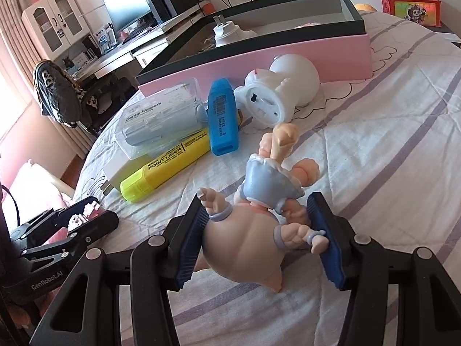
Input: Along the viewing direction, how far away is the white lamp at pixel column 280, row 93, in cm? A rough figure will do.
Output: About 15cm from the camera.
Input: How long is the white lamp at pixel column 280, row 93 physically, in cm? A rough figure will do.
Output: 7cm or so.
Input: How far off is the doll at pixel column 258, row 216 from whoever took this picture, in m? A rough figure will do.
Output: The camera is 0.09m from the doll at pixel column 258, row 216.
